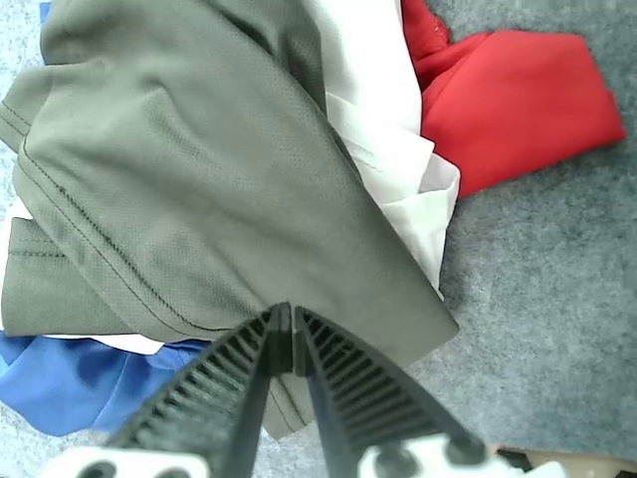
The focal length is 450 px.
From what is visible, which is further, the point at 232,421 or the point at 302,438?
the point at 302,438

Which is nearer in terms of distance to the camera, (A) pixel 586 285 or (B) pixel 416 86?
(B) pixel 416 86

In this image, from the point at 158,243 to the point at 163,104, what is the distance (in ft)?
0.200

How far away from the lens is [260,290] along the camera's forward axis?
0.201 metres

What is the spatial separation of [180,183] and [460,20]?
15.2 centimetres

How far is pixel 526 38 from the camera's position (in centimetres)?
18.9

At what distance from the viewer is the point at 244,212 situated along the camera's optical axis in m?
0.179

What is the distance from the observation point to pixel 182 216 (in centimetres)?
20.0

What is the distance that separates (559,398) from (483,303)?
0.056m

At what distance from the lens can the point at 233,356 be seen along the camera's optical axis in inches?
4.02

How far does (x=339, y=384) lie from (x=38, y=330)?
16.5cm

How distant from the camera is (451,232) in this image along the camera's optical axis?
0.733 ft

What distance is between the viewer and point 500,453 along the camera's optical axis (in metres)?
0.221

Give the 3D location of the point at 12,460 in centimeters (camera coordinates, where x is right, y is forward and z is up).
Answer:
(-20.9, 30.5, -15.1)

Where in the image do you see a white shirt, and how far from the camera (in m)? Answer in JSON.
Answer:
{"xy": [372, 100], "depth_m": 0.182}

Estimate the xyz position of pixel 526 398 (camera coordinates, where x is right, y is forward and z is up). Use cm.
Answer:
(10.1, 21.8, -7.6)

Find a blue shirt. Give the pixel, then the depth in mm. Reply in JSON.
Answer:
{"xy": [60, 383], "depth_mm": 220}

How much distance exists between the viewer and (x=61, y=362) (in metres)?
0.218

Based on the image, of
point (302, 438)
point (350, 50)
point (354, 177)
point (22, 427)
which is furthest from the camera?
point (22, 427)

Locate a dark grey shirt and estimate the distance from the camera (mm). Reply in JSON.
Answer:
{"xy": [179, 180], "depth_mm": 186}

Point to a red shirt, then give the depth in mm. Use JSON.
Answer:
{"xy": [509, 100], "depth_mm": 189}
